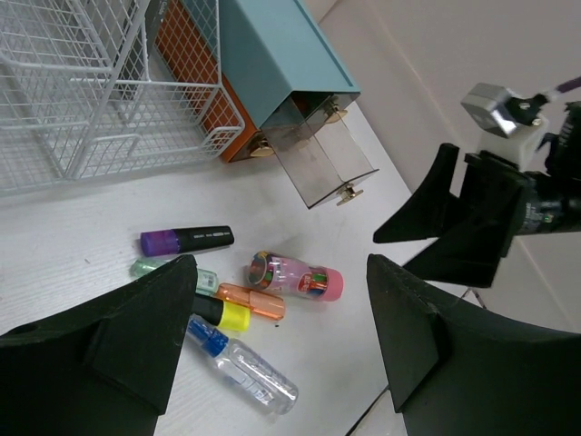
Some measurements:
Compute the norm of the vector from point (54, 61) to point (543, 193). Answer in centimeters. 51.3 cm.
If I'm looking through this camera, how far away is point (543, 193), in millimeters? 310 mm.
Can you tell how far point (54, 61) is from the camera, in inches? 15.2 in.
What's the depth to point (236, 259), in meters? 0.418 m.
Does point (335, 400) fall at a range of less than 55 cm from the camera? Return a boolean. True
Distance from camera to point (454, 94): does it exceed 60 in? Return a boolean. False
